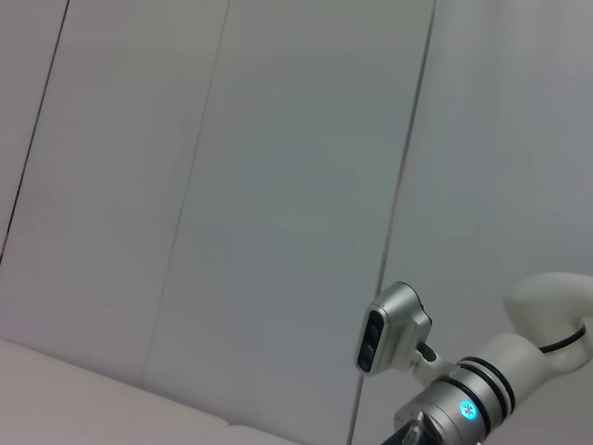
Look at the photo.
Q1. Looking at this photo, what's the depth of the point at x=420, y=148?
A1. 0.863 meters or so.

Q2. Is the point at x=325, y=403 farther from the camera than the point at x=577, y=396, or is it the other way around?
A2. The point at x=325, y=403 is the farther one.

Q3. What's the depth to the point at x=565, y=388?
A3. The depth is 0.743 meters.

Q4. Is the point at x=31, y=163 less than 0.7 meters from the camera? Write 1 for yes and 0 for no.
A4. 0

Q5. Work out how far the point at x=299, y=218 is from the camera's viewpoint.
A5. 0.922 meters or so.

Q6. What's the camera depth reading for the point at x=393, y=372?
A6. Close to 0.825 meters.

